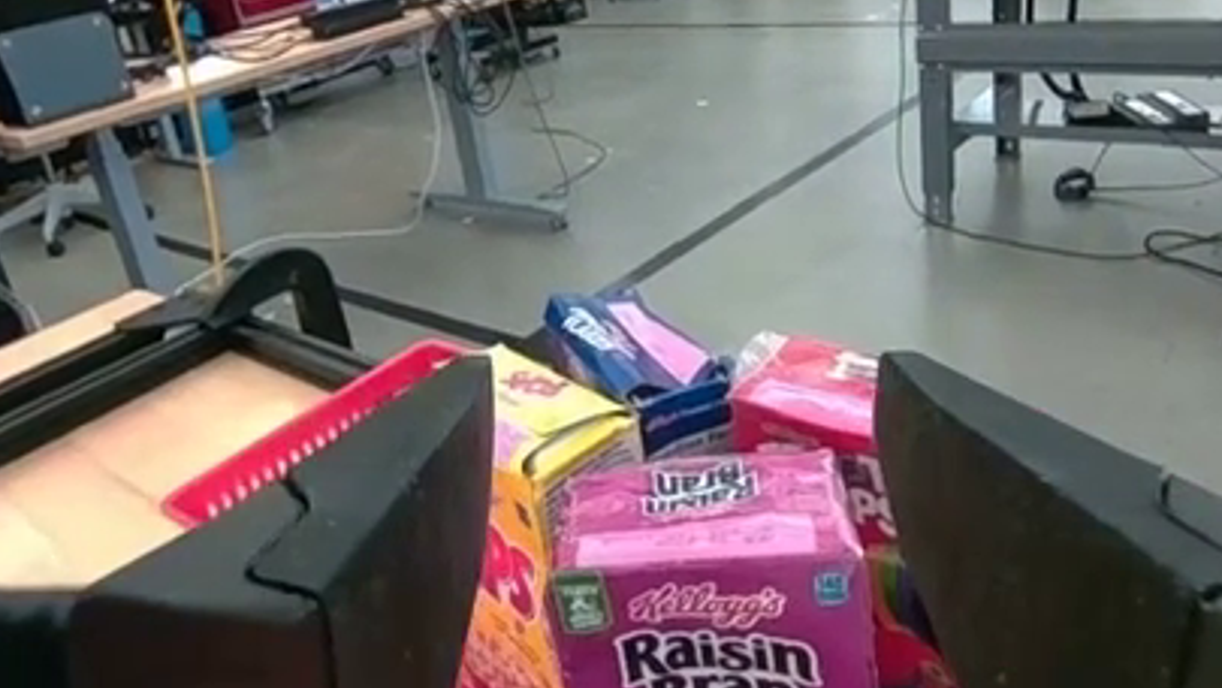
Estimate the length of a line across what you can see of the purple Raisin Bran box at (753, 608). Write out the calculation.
Physical span ~ 7.2 cm
Edge pixels: (553, 608), (870, 608)
Span in the image = 870 - 553 = 317 px
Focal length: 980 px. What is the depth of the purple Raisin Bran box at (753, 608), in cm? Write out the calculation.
Distance = focal length * physical span / span in the image = 980 * 7.2 / 317 = 22.3 cm
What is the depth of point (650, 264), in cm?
271.7
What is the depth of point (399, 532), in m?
0.071
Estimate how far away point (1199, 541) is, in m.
0.064
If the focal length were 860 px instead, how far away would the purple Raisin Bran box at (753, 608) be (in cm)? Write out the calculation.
Distance = focal length * physical span / span in the image = 860 * 7.2 / 317 = 19.5 cm
